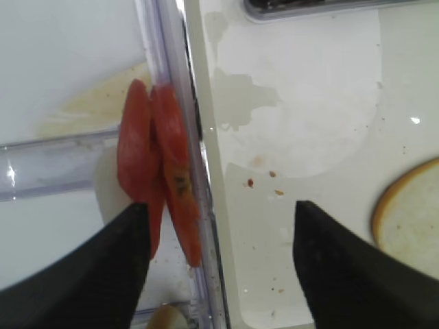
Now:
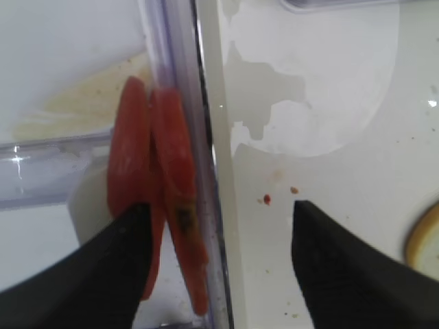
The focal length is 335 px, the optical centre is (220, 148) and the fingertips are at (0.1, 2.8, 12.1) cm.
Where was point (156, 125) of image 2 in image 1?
[156, 113]
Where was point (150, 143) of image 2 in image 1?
[150, 131]
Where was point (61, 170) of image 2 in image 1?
[77, 161]
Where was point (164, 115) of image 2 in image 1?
[163, 103]
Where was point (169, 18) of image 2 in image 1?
[164, 34]
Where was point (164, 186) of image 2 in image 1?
[163, 161]
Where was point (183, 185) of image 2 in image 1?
[179, 156]
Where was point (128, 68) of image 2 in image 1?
[132, 75]
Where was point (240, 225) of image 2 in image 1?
[228, 207]
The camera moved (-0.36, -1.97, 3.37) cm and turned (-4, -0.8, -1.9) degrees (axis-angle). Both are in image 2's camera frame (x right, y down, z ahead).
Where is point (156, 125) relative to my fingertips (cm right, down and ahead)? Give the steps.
Same point in image 1: (156, 113)
Lens distortion: small
With the camera's turn undone = (156, 113) rotated by (4, 0.8, 1.9) degrees = (162, 87)
Shift in y = 87 - 125 = -38 px
Pixels from centre = 87 - 148 = -61 px
Depth = (focal length * move down - pixels from centre * move ahead) / shift = (335 * (-1.97) - (-61) * 3.37) / (-38) = (-659.95 - (-205.57)) / (-38) = -454.38 / (-38) = 12.0 cm
Right of the camera = (x - centre x) * depth / focal length = (156 - 220) * 12.0 / 335 = -2.3 cm
Down from the camera = (y - centre y) * depth / focal length = (125 - 148) * 12.0 / 335 = -0.8 cm
From the fingertips = (right, down, depth) - fingertips = (-2.3, -0.8, 12.0) - (0.1, 2.8, 12.1) = (-2.4, -3.6, -0.1) cm
Between the fingers? no
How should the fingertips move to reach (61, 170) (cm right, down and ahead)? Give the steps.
Same point in image 1: (77, 161)
Lens distortion: small
With the camera's turn undone = (77, 161) rotated by (4, 0.8, 1.9) degrees = (83, 133)
Shift in y = 133 - 170 = -37 px
Pixels from centre = 133 - 148 = -15 px
Depth = (focal length * move down - pixels from centre * move ahead) / shift = (335 * (-1.97) - (-15) * 3.37) / (-37) = (-659.95 - (-50.55)) / (-37) = -609.4 / (-37) = 16.5 cm
Right of the camera = (x - centre x) * depth / focal length = (61 - 220) * 16.5 / 335 = -7.8 cm
Down from the camera = (y - centre y) * depth / focal length = (170 - 148) * 16.5 / 335 = 1.1 cm
From the fingertips = (right, down, depth) - fingertips = (-7.8, 1.1, 16.5) - (0.1, 2.8, 12.1) = (-7.9, -1.7, 4.4) cm
Between the fingers? no
